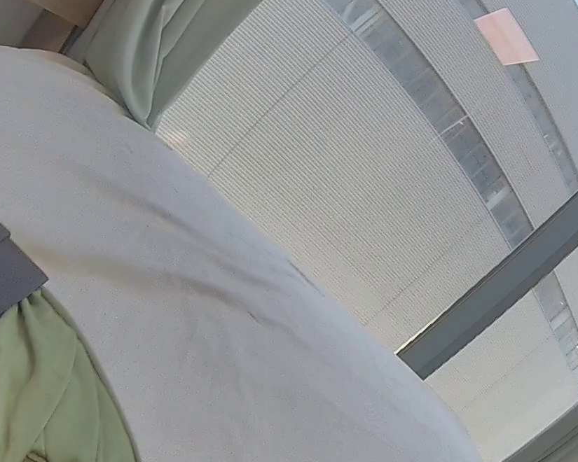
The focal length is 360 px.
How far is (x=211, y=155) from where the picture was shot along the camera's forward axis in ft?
3.700

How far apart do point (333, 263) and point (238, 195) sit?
1.303ft

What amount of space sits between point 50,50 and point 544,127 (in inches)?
61.32

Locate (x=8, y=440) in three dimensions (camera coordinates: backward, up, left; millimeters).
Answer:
(-108, -76, 118)

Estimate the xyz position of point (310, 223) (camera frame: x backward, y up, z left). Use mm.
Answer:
(-1223, 26, -71)

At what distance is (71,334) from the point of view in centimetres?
18.2

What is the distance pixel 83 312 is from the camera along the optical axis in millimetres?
238

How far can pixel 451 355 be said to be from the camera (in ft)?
4.165

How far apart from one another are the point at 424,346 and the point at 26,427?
1417 millimetres

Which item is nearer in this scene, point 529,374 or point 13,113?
point 13,113

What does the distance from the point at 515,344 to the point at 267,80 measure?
1.400 meters

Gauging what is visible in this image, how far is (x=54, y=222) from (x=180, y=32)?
0.767m

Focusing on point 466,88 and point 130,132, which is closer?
point 130,132

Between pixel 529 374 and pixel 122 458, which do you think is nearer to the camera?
pixel 122 458

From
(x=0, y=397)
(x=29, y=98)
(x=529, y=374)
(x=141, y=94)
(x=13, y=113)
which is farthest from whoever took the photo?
(x=529, y=374)

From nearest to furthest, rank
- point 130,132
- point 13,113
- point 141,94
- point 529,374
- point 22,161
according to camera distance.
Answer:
point 22,161 → point 13,113 → point 130,132 → point 141,94 → point 529,374

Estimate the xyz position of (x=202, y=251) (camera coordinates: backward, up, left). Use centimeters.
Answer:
(-52.8, -2.7, 12.6)

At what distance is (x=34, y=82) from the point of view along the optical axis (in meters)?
0.530

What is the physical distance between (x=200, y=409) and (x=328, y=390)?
28.2cm

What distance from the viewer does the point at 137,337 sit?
265mm

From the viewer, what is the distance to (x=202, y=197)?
2.601 feet

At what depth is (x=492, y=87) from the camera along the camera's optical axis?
46.06 inches

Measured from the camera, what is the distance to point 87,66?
2.872 ft
